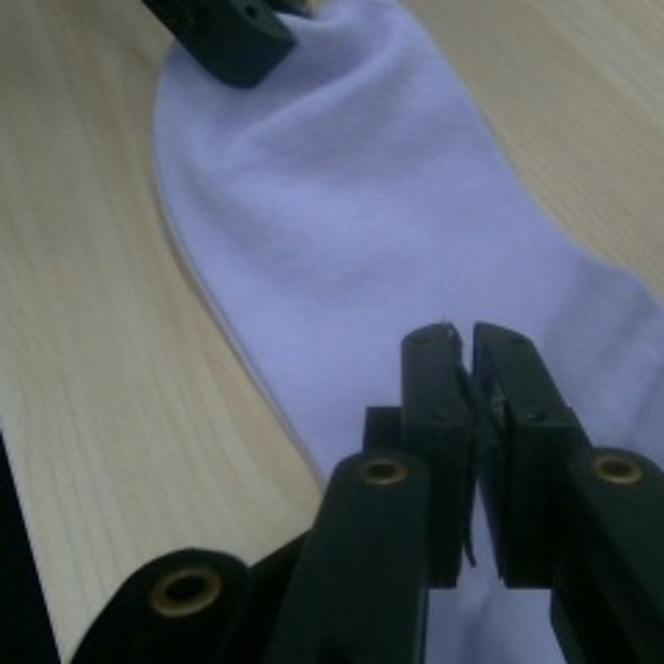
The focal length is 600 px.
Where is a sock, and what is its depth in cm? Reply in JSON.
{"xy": [361, 228], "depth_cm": 16.1}
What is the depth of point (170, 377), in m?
0.146
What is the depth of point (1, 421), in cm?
14.2
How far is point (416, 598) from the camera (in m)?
0.048
